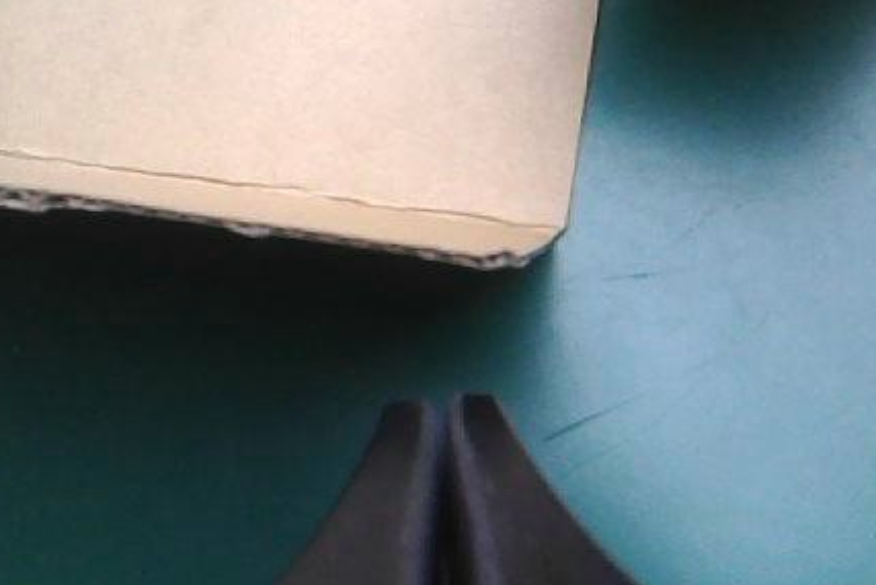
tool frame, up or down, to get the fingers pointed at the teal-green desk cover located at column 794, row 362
down

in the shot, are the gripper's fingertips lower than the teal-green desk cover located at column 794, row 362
yes

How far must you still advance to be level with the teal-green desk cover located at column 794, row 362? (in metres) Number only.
0.081

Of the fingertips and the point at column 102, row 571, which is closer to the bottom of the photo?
the point at column 102, row 571

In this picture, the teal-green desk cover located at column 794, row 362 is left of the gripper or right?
right

